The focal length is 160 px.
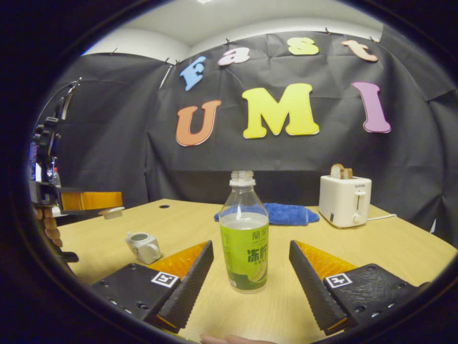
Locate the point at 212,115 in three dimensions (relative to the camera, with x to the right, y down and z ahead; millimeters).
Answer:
(-110, -374, 850)

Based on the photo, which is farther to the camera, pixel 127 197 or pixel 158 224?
pixel 127 197

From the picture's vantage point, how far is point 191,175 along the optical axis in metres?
0.885

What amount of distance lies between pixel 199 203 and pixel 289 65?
39.83 inches

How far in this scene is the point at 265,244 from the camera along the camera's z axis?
0.524ft

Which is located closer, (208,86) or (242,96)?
(242,96)

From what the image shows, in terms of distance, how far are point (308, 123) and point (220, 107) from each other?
510 millimetres

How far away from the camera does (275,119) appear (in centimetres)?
65.2

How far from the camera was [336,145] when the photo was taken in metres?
0.505

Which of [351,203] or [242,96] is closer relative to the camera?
[351,203]

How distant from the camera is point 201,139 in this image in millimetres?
868

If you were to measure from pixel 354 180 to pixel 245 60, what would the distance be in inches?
41.15

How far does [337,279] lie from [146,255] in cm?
31.0

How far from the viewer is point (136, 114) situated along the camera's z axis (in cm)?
102.0

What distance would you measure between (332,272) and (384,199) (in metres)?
0.688

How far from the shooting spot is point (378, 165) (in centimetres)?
40.5

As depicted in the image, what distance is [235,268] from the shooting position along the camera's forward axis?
15.9cm

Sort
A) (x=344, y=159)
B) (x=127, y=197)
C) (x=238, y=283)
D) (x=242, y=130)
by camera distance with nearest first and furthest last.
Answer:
(x=238, y=283)
(x=344, y=159)
(x=242, y=130)
(x=127, y=197)

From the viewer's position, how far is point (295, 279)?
0.575ft

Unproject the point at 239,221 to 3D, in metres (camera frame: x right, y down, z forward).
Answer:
(0.010, 0.060, 0.158)

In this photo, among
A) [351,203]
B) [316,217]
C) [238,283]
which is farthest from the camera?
[316,217]

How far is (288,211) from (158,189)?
0.896 metres

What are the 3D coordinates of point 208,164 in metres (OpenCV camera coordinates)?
(-0.114, -0.043, 0.830)
